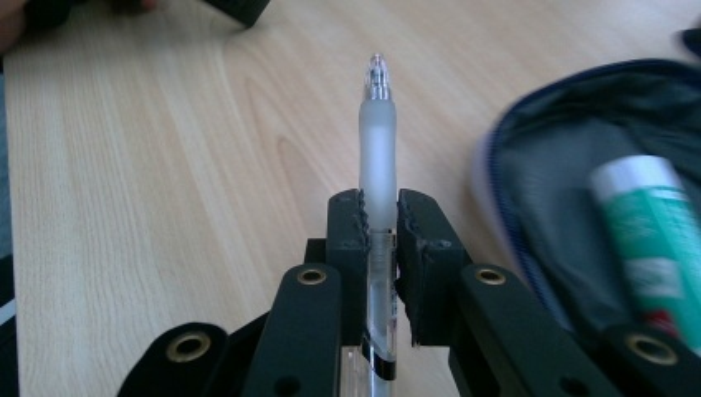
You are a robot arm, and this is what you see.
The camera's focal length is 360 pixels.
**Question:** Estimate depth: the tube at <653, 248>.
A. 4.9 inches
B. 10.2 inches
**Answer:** A

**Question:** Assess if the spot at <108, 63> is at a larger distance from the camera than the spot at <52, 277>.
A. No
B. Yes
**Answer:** B

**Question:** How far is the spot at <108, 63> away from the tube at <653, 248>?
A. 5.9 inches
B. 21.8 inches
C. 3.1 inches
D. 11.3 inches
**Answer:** D

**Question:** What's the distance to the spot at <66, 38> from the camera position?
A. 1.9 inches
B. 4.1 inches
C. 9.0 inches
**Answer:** C

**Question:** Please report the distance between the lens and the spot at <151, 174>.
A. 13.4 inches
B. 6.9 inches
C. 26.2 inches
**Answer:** B

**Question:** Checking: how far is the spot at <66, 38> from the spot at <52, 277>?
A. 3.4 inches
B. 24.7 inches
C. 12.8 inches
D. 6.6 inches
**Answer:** D

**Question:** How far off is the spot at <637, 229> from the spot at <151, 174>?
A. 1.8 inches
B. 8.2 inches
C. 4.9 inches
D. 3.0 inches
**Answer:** B

